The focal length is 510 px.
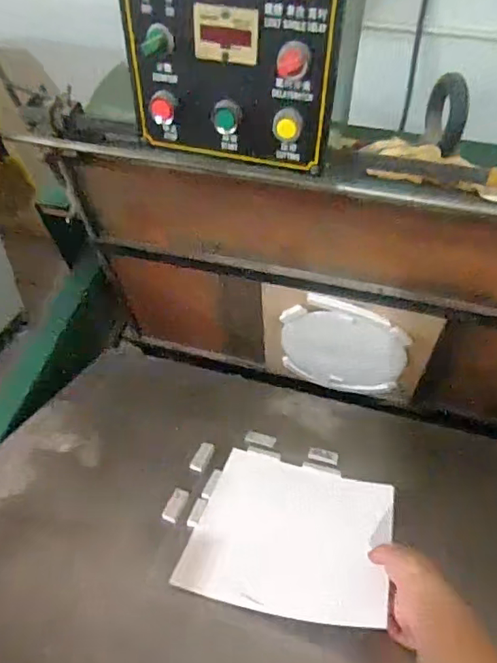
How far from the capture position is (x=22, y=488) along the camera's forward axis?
0.756 m

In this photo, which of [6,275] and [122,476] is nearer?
[122,476]

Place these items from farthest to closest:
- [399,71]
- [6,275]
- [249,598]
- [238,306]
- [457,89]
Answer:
[6,275]
[399,71]
[238,306]
[457,89]
[249,598]

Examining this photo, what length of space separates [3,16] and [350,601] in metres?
2.427

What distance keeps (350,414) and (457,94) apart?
548 mm

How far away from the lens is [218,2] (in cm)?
41.5

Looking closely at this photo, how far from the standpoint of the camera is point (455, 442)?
0.832 m

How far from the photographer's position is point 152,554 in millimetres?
661

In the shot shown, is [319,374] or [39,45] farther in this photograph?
[39,45]

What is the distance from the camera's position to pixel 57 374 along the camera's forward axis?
38.79 inches

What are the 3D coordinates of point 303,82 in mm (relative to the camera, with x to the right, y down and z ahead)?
(47, -215, 439)

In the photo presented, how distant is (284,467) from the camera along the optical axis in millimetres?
801

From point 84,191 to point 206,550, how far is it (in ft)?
2.082

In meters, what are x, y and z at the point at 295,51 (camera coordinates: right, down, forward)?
(0.038, -0.228, 0.415)

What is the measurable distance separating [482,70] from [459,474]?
5.004 feet

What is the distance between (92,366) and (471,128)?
1616 mm

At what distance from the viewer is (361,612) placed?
57.8cm

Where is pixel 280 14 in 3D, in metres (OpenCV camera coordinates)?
(0.025, -0.254, 0.408)

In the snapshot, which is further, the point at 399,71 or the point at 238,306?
the point at 399,71

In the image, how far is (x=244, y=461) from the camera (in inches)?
31.54

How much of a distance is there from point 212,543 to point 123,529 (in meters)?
0.126

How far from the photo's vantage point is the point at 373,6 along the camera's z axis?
5.544 feet

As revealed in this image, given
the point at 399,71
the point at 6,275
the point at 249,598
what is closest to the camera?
the point at 249,598
